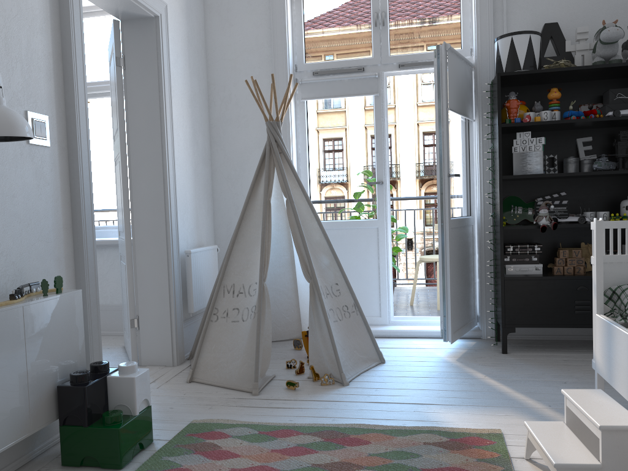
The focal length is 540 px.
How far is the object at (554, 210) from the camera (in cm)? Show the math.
Edges: (534, 206), (568, 206)
Real span ≈ 21.1 cm
Span in the image = 568 - 534 = 34 px
Distance = focal length · real span / span in the image = 540 · 21.1 / 34 = 335.1 cm
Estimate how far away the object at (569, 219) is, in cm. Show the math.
Edges: (553, 219), (589, 219)
Real span ≈ 21.6 cm
Span in the image = 589 - 553 = 36 px
Distance = focal length · real span / span in the image = 540 · 21.6 / 36 = 324.0 cm
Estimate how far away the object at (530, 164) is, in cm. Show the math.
Edges: (512, 162), (543, 162)
Real span ≈ 18.6 cm
Span in the image = 543 - 512 = 31 px
Distance = focal length · real span / span in the image = 540 · 18.6 / 31 = 324.0 cm
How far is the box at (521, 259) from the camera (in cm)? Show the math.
Edges: (503, 259), (539, 258)
Real span ≈ 22.0 cm
Span in the image = √((539 - 503)² + (259 - 258)²) = 36 px
Distance = focal length · real span / span in the image = 540 · 22.0 / 36 = 330.0 cm
